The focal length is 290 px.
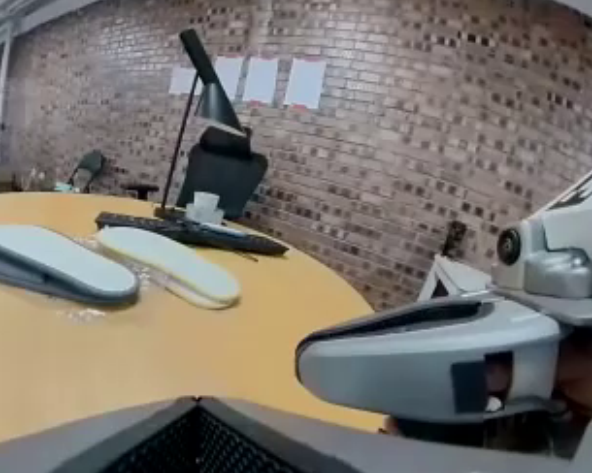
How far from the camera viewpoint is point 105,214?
546 mm

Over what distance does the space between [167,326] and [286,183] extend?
1646 mm

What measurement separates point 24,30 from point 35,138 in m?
1.784

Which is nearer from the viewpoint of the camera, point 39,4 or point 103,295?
point 103,295

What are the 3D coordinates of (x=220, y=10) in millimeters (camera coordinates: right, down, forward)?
(-429, -1658, 1826)

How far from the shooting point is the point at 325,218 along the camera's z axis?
1845 mm

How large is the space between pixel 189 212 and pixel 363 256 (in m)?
1.258

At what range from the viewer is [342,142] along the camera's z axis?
5.777 feet

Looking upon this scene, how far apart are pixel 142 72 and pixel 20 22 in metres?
3.043

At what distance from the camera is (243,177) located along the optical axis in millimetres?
1564

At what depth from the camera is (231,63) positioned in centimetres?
186.1

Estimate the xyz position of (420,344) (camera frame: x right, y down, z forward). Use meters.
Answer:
(0.049, 0.040, 0.112)

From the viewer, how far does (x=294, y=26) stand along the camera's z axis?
5.667 feet

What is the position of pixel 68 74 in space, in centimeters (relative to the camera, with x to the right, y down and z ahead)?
(-225.9, -184.6, 229.8)

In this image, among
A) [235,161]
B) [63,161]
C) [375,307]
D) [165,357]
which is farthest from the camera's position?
[63,161]

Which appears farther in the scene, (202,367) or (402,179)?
(402,179)

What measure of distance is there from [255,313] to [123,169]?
2.419 meters

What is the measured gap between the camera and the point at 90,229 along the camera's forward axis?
502 millimetres

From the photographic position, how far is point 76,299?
26.7cm

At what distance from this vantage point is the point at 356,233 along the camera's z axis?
1806mm

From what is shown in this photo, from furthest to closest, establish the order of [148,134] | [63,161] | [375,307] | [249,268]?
[63,161] → [148,134] → [375,307] → [249,268]

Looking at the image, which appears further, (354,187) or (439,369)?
(354,187)

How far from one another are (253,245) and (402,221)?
1.278 metres
